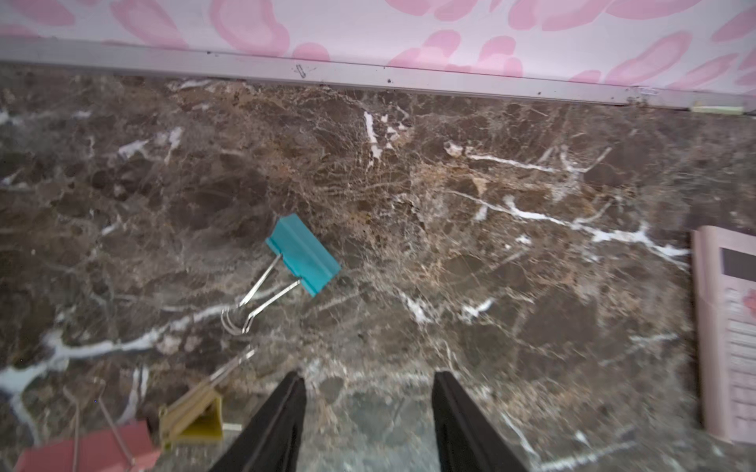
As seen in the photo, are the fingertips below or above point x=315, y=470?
Above
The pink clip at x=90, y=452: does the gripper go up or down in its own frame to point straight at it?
Down
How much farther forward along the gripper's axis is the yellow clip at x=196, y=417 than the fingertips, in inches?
About 0.6 inches
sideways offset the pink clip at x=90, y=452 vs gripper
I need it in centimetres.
Left by 14.0 centimetres
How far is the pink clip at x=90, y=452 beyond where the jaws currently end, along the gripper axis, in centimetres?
About 1.0 centimetres
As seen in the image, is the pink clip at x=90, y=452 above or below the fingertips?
Below
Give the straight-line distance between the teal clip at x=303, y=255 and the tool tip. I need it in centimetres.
About 10.2 centimetres
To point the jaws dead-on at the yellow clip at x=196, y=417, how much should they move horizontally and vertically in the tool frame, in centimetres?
Left by 8.5 centimetres, down by 4.5 centimetres
